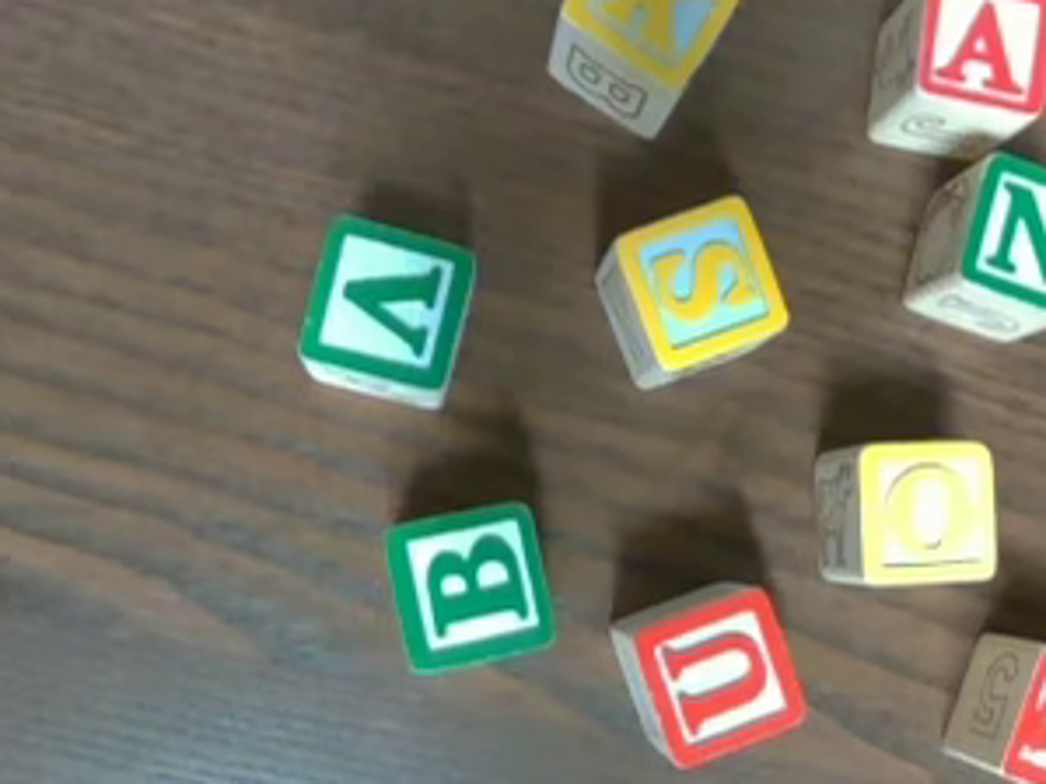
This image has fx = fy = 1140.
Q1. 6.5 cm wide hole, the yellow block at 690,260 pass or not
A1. yes

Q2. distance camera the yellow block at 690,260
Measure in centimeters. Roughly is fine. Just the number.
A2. 24

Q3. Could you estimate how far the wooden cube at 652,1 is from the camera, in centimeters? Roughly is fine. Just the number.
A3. 23

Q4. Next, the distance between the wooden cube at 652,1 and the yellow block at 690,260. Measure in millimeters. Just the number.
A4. 54

